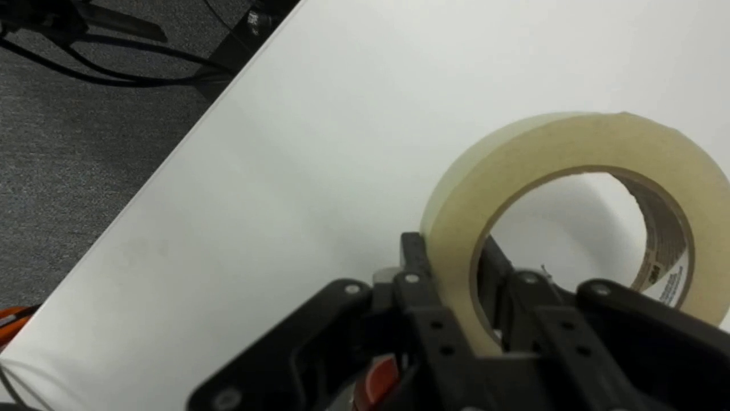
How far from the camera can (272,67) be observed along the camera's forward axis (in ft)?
0.821

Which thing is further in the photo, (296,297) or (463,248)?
(296,297)

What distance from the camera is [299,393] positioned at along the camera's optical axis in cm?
8.6

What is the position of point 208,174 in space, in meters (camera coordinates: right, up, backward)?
(-0.103, 0.021, -0.272)

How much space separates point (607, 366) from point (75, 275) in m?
0.341

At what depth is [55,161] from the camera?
3.770ft

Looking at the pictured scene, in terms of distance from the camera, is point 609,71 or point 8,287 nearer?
point 609,71

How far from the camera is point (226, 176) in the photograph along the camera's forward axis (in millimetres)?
271

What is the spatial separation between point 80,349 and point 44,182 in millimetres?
1102

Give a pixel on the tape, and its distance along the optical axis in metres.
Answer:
(599, 140), 0.138 metres

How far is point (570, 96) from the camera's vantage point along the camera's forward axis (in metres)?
0.237

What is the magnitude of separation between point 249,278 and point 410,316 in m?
0.209

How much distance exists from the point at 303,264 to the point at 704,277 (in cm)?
21.0

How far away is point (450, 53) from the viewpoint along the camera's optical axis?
23.8 cm

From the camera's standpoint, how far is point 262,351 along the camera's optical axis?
3.75 inches

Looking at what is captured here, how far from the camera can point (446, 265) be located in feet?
0.503

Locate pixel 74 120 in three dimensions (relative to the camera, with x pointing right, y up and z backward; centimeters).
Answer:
(-77.6, 22.9, -111.3)
